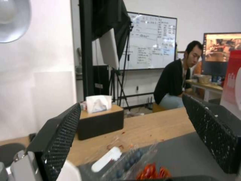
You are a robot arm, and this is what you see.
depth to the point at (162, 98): 1.903 metres
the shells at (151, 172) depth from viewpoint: 0.330 metres
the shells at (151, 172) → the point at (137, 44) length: 2.387 metres
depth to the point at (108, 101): 0.620 metres
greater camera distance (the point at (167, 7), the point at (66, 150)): the point at (167, 7)
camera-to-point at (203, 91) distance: 1.586 metres
